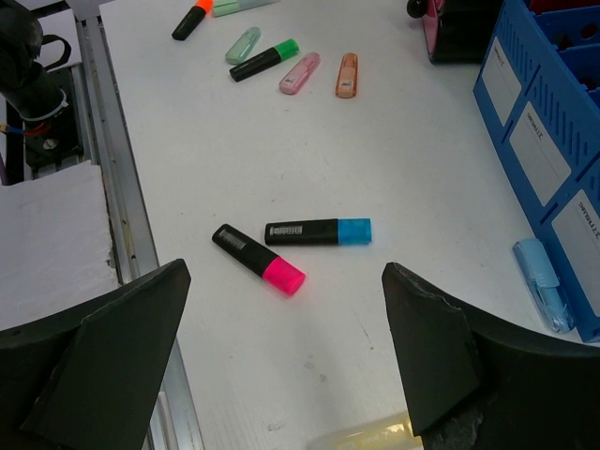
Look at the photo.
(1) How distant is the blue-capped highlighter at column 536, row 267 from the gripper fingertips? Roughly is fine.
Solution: 28 centimetres
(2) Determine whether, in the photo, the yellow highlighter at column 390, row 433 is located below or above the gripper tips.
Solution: below
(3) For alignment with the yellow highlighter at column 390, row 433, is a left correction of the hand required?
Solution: no
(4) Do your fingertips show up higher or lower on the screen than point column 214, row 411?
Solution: higher
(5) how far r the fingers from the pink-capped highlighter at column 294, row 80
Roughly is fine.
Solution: 40 centimetres
